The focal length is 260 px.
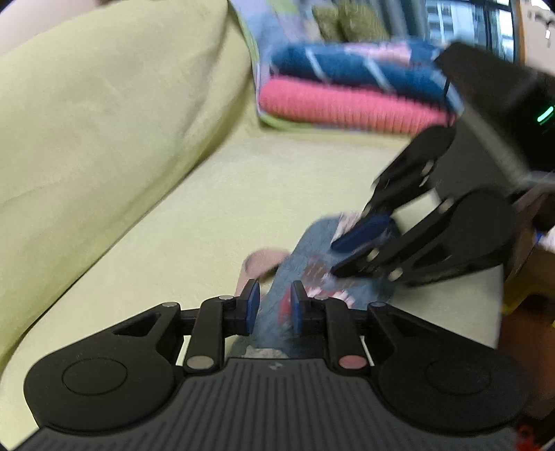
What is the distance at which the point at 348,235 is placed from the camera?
0.664 ft

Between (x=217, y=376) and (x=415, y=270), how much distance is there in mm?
125

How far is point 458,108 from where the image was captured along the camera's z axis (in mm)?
372

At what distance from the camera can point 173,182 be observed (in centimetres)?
48.4

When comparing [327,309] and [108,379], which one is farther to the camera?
[327,309]

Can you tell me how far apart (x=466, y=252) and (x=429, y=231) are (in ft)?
0.104

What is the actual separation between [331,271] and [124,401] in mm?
173

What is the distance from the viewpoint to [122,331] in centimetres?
7.4

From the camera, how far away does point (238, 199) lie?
15.97 inches

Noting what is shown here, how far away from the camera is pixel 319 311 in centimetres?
10.8

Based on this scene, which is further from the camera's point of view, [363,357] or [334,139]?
[334,139]

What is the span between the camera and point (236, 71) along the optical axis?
51.6cm

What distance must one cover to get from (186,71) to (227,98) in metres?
0.123

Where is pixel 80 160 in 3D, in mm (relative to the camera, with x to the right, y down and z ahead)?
(-303, -107, 313)

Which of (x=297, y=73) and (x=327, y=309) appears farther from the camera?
(x=297, y=73)

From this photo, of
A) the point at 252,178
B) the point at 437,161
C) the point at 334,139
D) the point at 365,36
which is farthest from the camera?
the point at 365,36

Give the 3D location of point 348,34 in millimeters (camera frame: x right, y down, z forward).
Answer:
(254, -685, 706)

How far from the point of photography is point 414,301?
0.223 m

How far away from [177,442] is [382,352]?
0.219 feet

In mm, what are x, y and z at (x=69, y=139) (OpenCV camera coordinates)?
(-315, -137, 289)

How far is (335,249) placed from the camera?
8.38 inches

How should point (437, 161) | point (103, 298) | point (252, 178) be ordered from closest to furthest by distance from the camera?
1. point (437, 161)
2. point (103, 298)
3. point (252, 178)

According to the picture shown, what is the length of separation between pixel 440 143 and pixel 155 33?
501 millimetres
